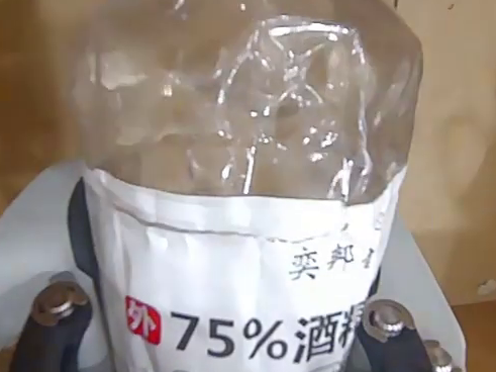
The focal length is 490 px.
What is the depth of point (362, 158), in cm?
7.8
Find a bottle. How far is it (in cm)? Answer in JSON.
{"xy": [246, 85], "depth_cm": 7.1}
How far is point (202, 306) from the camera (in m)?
0.079
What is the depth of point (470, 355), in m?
0.248
